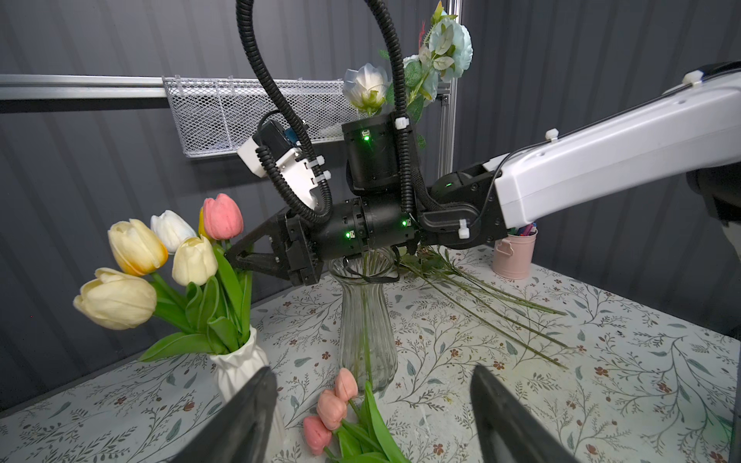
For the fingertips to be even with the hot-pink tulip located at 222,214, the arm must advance seventeen centimetres.
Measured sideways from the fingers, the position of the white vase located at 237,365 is fifteen centimetres to the left.
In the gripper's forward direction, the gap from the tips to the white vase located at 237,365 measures thirteen centimetres.
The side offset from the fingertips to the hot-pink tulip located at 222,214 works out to fifteen centimetres to the left.
